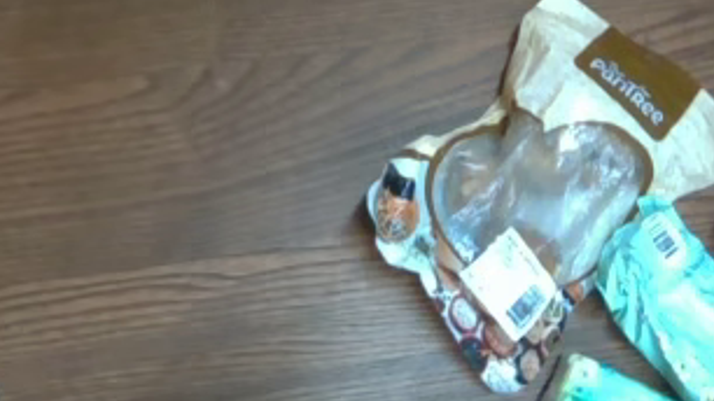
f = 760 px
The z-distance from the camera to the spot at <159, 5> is 48.6 cm.
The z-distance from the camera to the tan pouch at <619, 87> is 44.7 cm.
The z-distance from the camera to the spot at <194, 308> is 43.8 cm.
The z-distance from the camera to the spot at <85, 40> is 47.7 cm.
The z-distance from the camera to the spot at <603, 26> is 48.4 cm.
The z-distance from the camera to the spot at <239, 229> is 45.0 cm.
